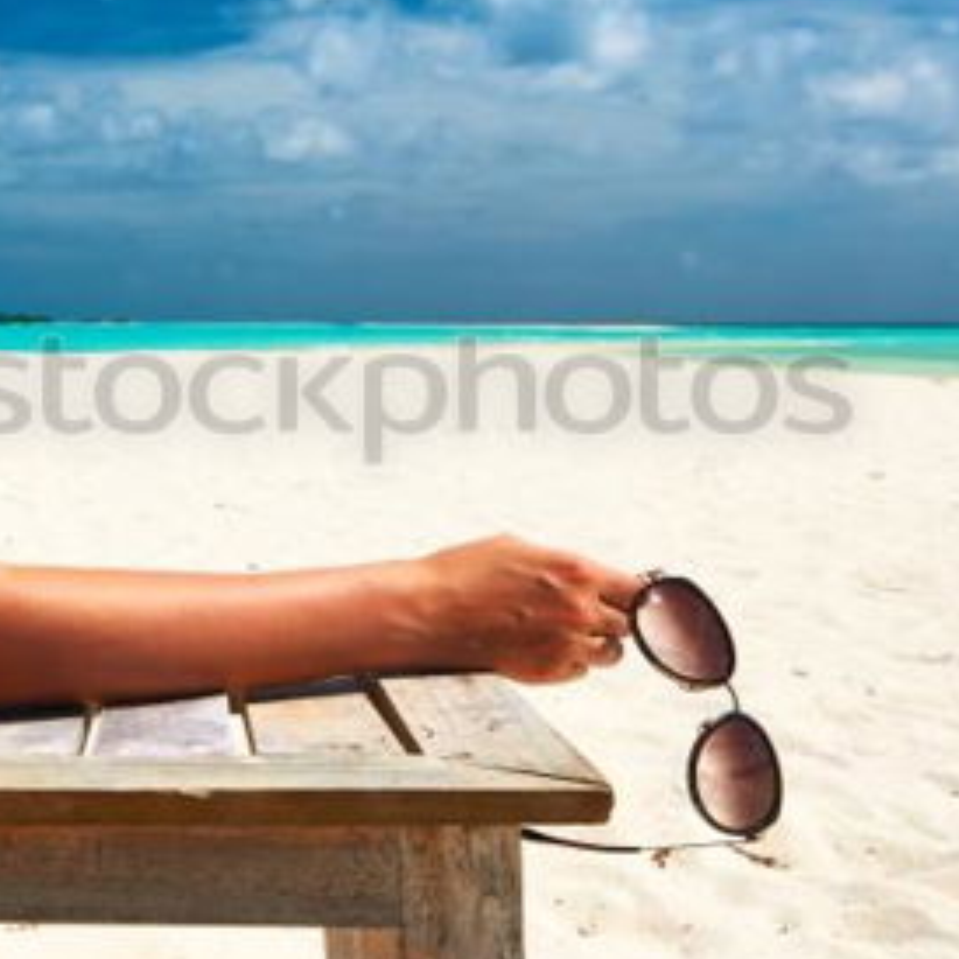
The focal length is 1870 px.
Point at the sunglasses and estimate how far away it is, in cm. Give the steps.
Pixel: (722, 736)
Edge pixels: (677, 575), (726, 841)
Span in the image = √((726 - 677)² + (841 - 575)²) = 270 px
True span ≈ 13.9 cm
Depth = focal length × true span / span in the image = 1870 × 13.9 / 270 = 96.3 cm
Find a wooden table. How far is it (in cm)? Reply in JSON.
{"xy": [110, 852], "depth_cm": 76.3}
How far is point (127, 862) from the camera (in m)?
0.762
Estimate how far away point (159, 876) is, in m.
0.760
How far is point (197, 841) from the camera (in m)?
0.760
